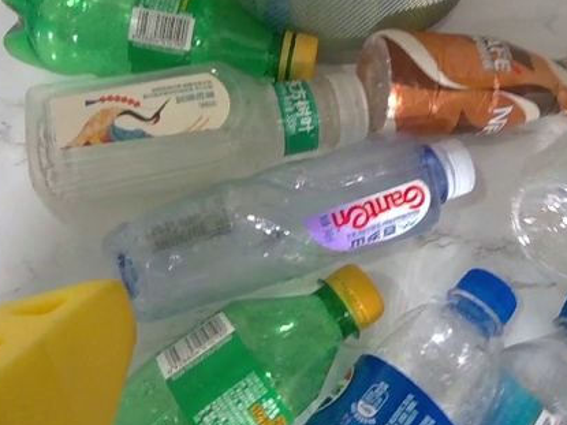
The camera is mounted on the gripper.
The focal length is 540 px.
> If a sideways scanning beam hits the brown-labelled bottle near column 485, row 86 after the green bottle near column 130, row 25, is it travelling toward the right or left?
right
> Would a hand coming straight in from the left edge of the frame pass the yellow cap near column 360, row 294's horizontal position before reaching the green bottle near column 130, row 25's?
no
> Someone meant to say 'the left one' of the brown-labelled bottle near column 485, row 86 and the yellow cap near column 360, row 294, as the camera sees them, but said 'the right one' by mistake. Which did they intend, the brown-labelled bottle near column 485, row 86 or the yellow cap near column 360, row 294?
the yellow cap
